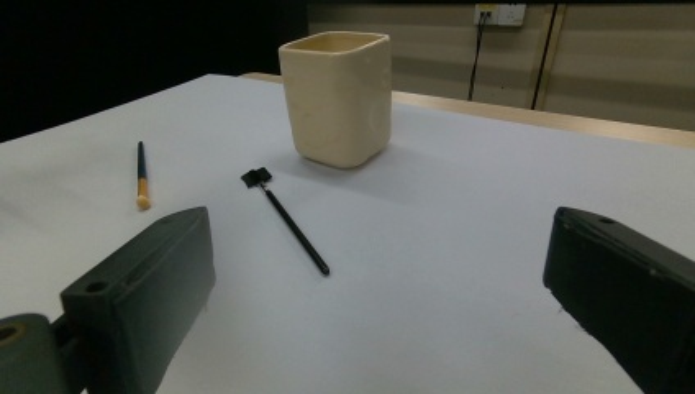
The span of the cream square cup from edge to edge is 9.8 centimeters.
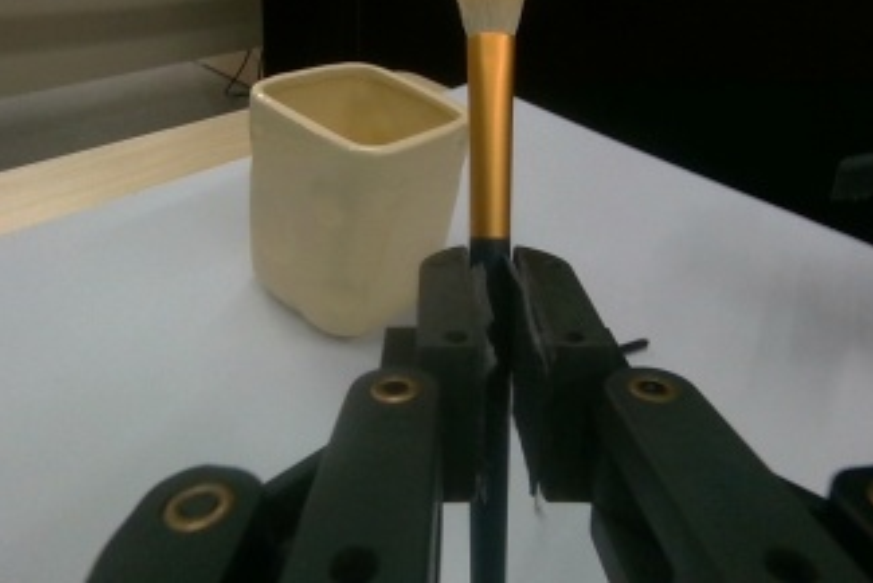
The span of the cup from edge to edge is 9.7 centimeters.
